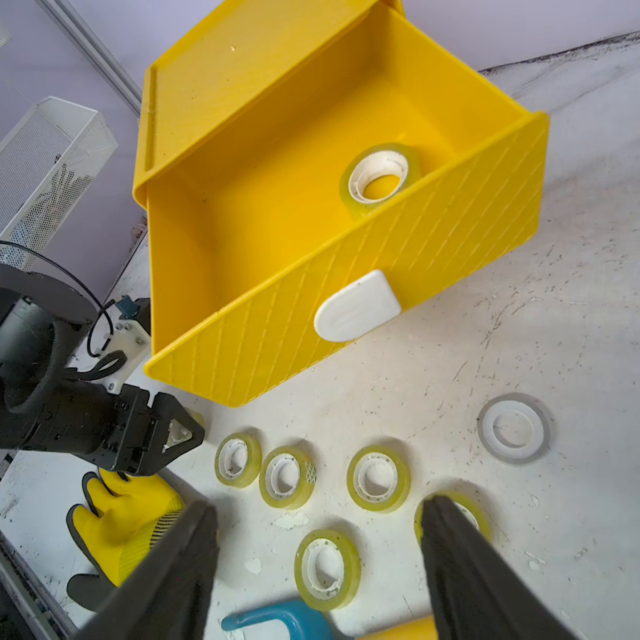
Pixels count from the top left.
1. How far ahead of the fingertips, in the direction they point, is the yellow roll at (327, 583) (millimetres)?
98 mm
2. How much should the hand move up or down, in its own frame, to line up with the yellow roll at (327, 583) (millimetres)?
down 211 mm
